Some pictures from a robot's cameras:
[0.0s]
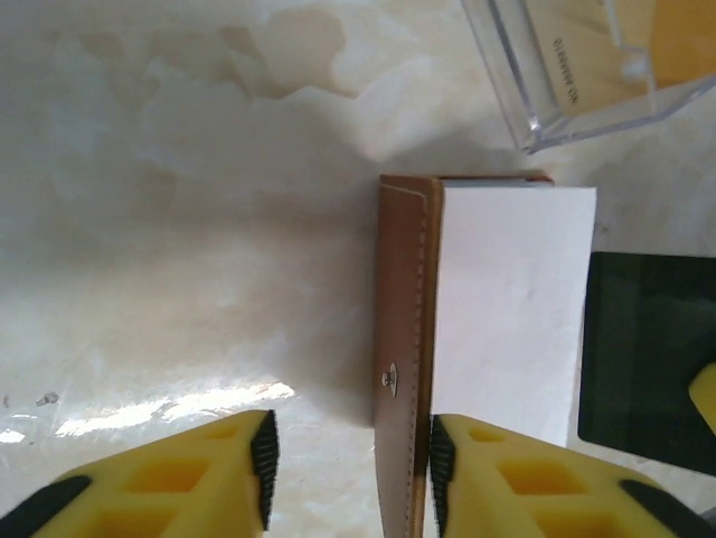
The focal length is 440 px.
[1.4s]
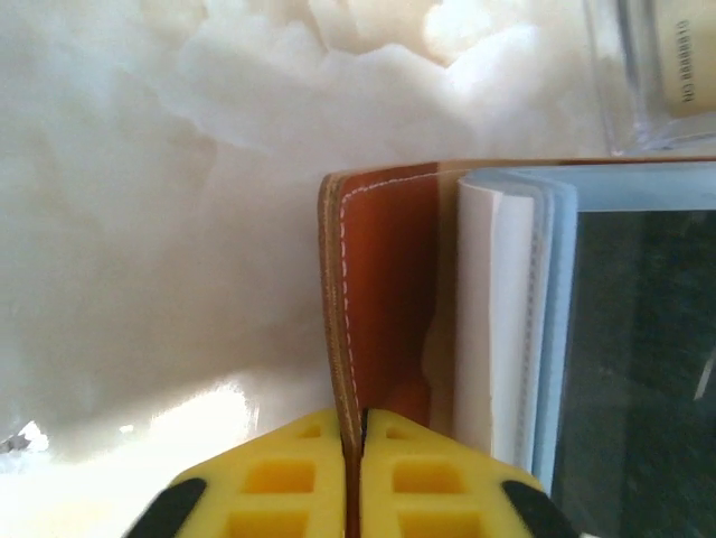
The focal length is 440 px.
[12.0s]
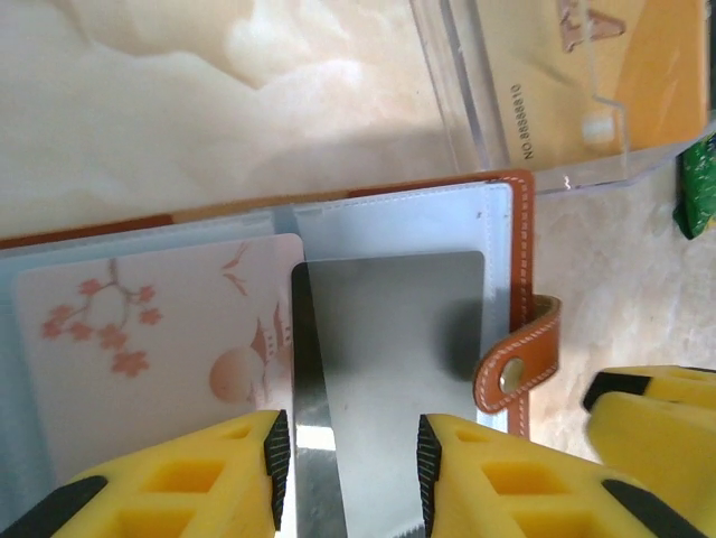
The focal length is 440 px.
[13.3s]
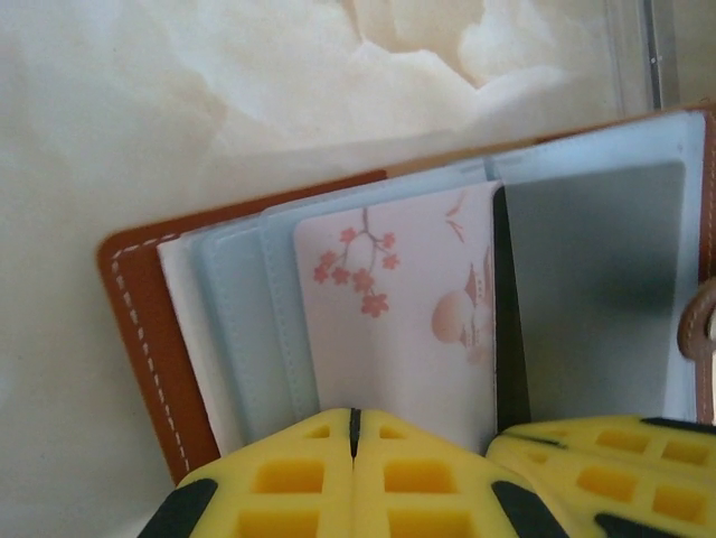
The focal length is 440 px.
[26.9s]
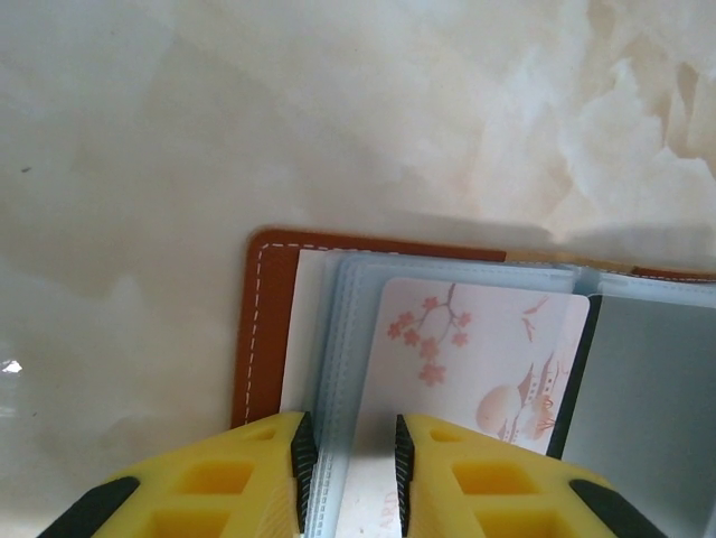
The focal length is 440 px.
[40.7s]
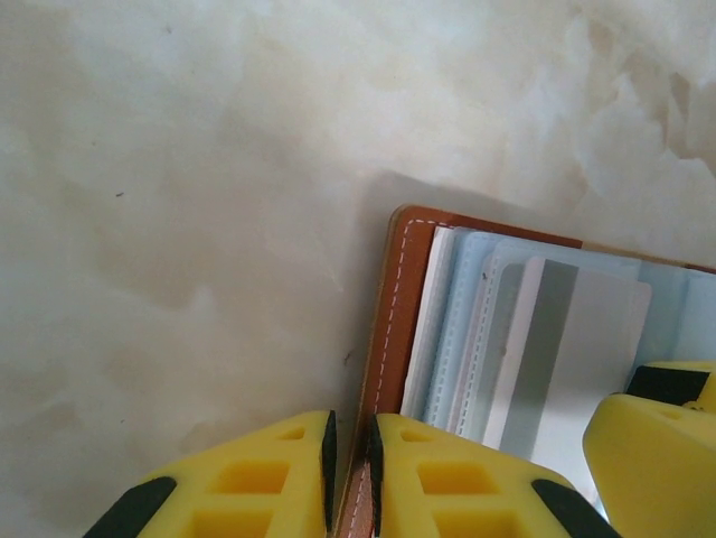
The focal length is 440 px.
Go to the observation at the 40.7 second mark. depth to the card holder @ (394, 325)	9.4 centimeters.
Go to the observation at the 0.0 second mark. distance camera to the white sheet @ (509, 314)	14.3 centimeters.
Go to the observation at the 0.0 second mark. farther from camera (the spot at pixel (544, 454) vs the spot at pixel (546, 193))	The spot at pixel (546, 193).
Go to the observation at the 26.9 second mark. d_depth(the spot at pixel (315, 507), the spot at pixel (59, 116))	3.0 centimeters.
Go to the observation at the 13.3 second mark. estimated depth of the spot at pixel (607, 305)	12.7 centimeters.
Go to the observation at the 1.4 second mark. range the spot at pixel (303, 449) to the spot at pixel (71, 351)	5.6 centimeters.
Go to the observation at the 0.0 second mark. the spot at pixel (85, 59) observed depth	11.6 centimeters.
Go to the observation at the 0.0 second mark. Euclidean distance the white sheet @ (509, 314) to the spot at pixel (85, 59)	14.4 centimeters.
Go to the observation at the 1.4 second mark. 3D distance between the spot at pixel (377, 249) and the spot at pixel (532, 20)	8.4 centimeters.
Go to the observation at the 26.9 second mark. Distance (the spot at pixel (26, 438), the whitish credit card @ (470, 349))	8.6 centimeters.
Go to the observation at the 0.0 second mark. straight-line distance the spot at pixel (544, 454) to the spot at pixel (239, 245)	10.6 centimeters.
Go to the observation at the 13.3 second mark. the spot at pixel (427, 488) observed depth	7.2 centimeters.
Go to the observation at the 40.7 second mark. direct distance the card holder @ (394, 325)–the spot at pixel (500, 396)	3.3 centimeters.
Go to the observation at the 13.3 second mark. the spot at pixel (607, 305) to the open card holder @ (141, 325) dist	12.2 centimeters.
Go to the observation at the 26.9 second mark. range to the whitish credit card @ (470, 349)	9.5 centimeters.
